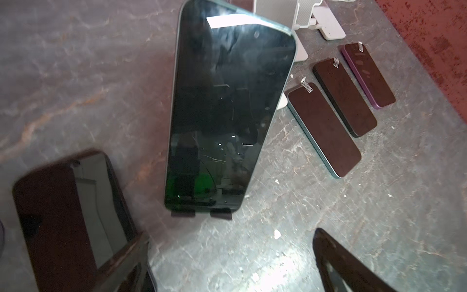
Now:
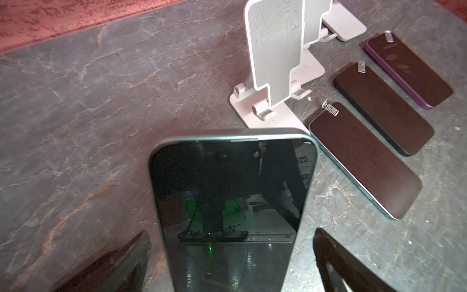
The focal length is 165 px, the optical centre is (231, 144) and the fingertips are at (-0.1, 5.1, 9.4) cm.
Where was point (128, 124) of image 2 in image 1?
[125, 50]
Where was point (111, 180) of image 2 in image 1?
[102, 94]
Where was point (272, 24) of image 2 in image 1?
out of view
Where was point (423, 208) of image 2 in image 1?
[359, 175]
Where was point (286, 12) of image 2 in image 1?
out of view
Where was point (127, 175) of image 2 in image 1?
[119, 94]
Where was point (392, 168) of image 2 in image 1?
[344, 142]
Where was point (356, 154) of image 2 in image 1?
[320, 125]
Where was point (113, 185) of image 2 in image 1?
[104, 99]
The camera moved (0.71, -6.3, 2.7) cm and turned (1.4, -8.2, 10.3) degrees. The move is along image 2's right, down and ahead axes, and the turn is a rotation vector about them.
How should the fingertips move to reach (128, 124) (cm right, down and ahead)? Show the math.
Same point in image 1: (125, 50)
Lens distortion: small, but non-square pixels can throw off triangulation
Estimated depth ~ 21.4 cm
Right of the camera = (x - centre x) * depth / focal length = (128 - 231) * 21.4 / 165 = -13.4 cm
Down from the camera = (y - centre y) * depth / focal length = (124 - 144) * 21.4 / 165 = -2.6 cm
From the fingertips = (right, down, depth) - fingertips = (-13.4, -2.6, 21.4) - (-0.1, 5.1, 9.4) = (-13.3, -7.7, 12.0) cm
Between the fingers? no
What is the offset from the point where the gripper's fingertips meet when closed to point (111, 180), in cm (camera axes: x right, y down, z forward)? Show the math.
Same point in image 1: (102, 94)
Lens distortion: small, but non-square pixels can throw off triangulation
Estimated depth ~ 18.8 cm
Right of the camera ~ -13.7 cm
Down from the camera ~ 3.8 cm
From the fingertips = (right, down, depth) - fingertips = (-13.7, 3.8, 18.8) - (-0.1, 5.1, 9.4) = (-13.6, -1.3, 9.4) cm
Between the fingers? no
